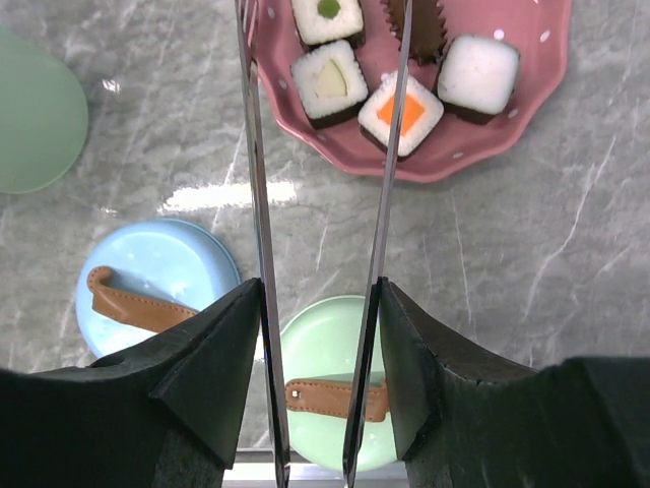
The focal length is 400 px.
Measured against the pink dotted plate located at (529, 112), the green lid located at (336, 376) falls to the left in the image.
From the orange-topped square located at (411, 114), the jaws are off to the left as seen in the photo.
